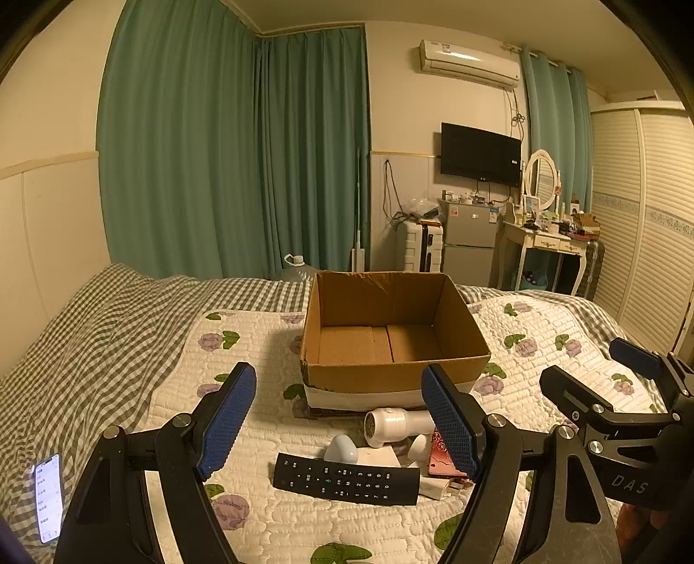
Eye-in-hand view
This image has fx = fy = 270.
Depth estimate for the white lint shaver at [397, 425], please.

27.3 cm

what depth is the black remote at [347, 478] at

21.9 cm

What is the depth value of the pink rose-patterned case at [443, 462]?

22.6 cm

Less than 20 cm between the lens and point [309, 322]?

No

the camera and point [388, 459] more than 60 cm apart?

No

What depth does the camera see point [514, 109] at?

150.0 cm

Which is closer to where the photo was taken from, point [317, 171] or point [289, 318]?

Point [289, 318]

